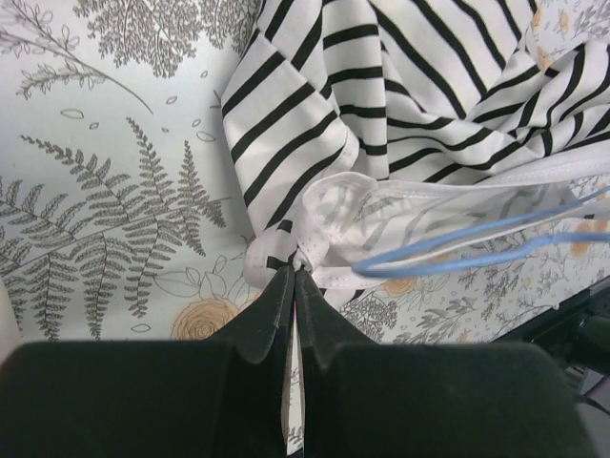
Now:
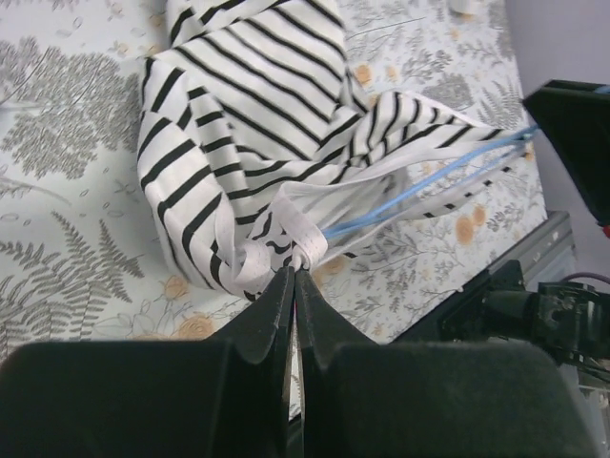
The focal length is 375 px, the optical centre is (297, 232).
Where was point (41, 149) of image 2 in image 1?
[126, 25]
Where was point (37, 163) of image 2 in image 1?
[119, 44]
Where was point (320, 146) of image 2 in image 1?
[482, 98]
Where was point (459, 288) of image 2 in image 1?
[556, 305]
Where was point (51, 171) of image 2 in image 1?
[136, 59]
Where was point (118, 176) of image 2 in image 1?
[218, 87]
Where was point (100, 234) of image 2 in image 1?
[182, 160]
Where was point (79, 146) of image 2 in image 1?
[176, 32]
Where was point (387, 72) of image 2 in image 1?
[559, 19]
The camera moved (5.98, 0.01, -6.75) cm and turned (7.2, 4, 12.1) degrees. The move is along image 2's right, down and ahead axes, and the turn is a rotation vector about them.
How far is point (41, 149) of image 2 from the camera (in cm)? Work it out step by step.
Match in image 1: (126, 25)
Lens distortion: small
Without the rotation = (126, 25) rotated by (-7.2, -4, -12.1) degrees = (69, 117)
Shift in y = 117 - 149 = -32 px
Pixels from centre = 117 - 232 = -115 px
Depth = (focal length * move down - pixels from centre * move ahead) / shift = (375 * 0.01 - (-115) * (-6.75)) / (-32) = (3.75 - 776.25) / (-32) = -772.5 / (-32) = 24.1 cm
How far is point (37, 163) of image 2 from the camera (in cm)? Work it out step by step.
Match in image 1: (119, 44)
Lens distortion: small
Without the rotation = (119, 44) rotated by (-7.2, -4, -12.1) degrees = (65, 136)
Shift in x = 65 - 37 = 28 px
Pixels from centre = 65 - 297 = -232 px
Depth = (focal length * move right - pixels from centre * move ahead) / shift = (375 * 5.98 - (-232) * (-6.75)) / 28 = (2242.5 - 1566) / 28 = 676.5 / 28 = 24.2 cm
